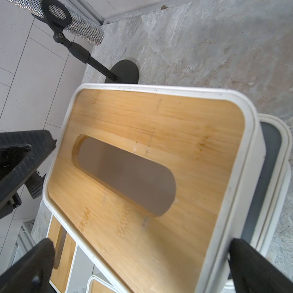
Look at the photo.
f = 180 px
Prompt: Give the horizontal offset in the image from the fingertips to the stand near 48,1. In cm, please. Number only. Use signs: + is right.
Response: -16.5

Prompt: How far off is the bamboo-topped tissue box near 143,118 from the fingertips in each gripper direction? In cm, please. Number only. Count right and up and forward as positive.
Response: 0.0, 4.5, 6.2

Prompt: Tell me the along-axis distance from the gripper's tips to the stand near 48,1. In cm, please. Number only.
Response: 31.8

